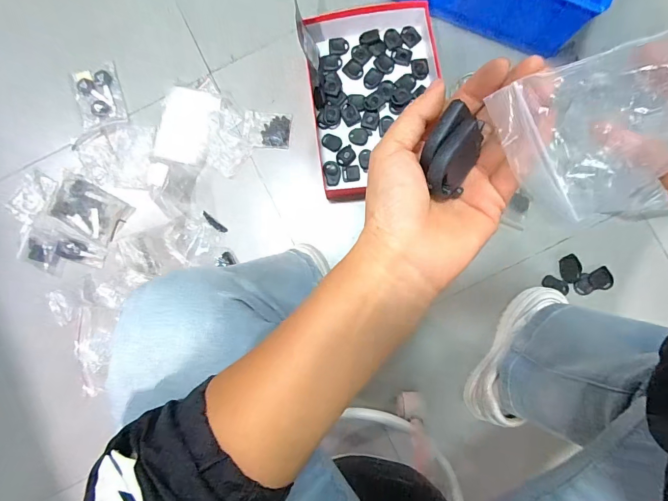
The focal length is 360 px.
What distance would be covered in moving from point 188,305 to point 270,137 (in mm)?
539

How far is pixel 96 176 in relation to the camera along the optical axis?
0.704m

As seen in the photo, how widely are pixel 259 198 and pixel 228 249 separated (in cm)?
11.3

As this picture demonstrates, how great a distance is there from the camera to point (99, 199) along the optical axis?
2.260ft

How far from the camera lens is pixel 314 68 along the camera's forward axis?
2.132 feet

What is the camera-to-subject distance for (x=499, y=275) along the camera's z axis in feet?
2.215

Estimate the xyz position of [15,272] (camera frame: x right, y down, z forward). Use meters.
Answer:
(-0.836, 0.057, 0.954)

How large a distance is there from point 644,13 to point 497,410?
0.840 m

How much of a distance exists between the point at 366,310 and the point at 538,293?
547mm

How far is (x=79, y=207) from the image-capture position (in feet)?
2.268

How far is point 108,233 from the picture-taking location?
2.283 feet

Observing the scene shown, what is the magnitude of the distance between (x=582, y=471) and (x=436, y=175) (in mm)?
296

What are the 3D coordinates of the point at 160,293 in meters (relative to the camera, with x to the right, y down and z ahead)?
(-0.109, 0.027, 0.229)

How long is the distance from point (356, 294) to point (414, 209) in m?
0.052

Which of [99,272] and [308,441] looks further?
[99,272]

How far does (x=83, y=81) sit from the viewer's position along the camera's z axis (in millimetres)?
717

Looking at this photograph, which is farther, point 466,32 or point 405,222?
point 466,32

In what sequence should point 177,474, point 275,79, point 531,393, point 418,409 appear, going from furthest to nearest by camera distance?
point 275,79
point 418,409
point 531,393
point 177,474

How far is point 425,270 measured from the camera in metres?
0.181

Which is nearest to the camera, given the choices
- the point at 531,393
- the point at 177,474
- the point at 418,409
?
the point at 177,474

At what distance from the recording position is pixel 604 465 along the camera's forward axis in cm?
29.1

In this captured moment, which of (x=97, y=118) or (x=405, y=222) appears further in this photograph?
(x=97, y=118)

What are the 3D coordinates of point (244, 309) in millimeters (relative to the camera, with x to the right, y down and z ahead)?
(-62, 41, 252)
